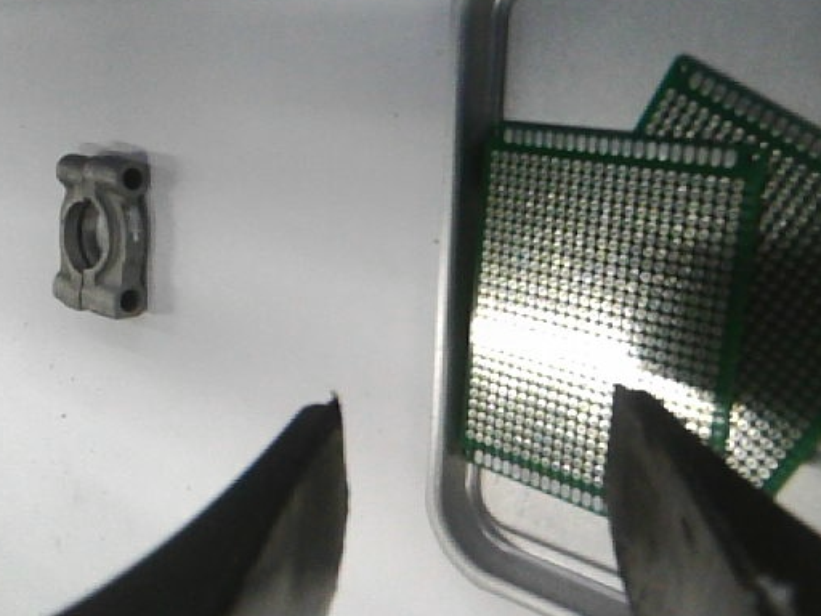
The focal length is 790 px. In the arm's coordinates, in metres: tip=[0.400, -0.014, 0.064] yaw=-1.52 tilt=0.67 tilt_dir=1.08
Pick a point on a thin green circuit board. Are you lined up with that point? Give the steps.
Thin green circuit board: at (616, 246)
Going straight down, the gripper lands at: (628, 386)
Error right in the picture ~ -0.002 m
Error up in the picture ~ 0.028 m
Picture right, in the arm's axes = (cos(yaw), sin(yaw)) = (cos(-1.52), sin(-1.52)) = (0.051, -0.999)
Picture up, in the arm's axes = (-sin(yaw), cos(yaw)) = (0.999, 0.051)
Move = error right * picture right + error up * picture up = -0.002 * (0.051, -0.999) + 0.028 * (0.999, 0.051) = (0.028, 0.003) m
Target = tip + move = (0.400, -0.014) + (0.028, 0.003) = (0.428, -0.011) m
Length of the move = sqrt(0.028**2 + 0.003**2) = 0.028 m
Lined up (within 0.02 m)? 0.028 >= 0.02, so no
